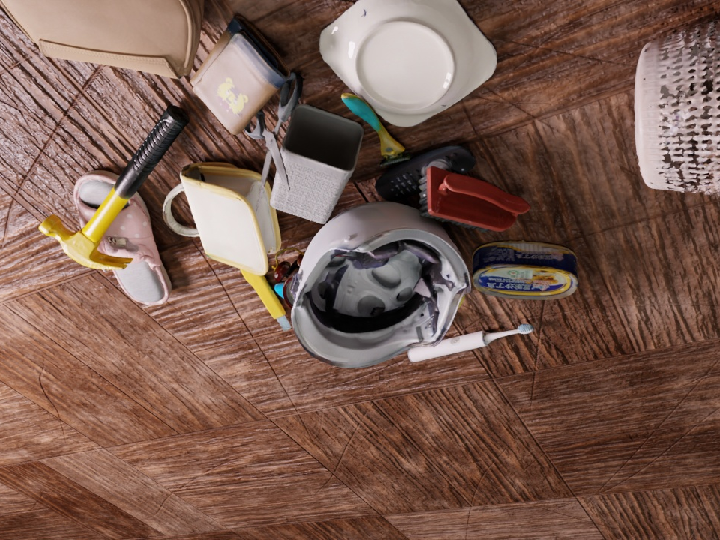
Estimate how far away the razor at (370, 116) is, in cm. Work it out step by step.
Edges: (352, 93), (394, 164)
True span across the line of sight: about 10.0 cm
Apparent span = sqrt((394 - 352)^2 + (164 - 93)^2) = 82 px
Focal length: about 690 px
Distance = focal length * true span / apparent span = 690 * 10.0 / 82 = 84.1 cm
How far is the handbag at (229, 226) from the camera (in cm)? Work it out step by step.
Edges: (172, 190), (281, 247)
True span across the line of sight: about 17.4 cm
Apparent span = sqrt((281 - 172)^2 + (247 - 190)^2) = 123 px
Distance = focal length * true span / apparent span = 690 * 17.4 / 123 = 97.6 cm
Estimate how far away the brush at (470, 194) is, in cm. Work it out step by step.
Edges: (424, 179), (529, 209)
True span across the line of sight: about 13.8 cm
Apparent span = sqrt((529 - 424)^2 + (209 - 179)^2) = 109 px
Distance = focal length * true span / apparent span = 690 * 13.8 / 109 = 87.4 cm
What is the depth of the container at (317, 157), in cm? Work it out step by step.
Edges: (333, 113), (298, 217)
True span across the line of sight: about 13.7 cm
Apparent span = sqrt((333 - 298)^2 + (217 - 113)^2) = 110 px
Distance = focal length * true span / apparent span = 690 * 13.7 / 110 = 85.9 cm
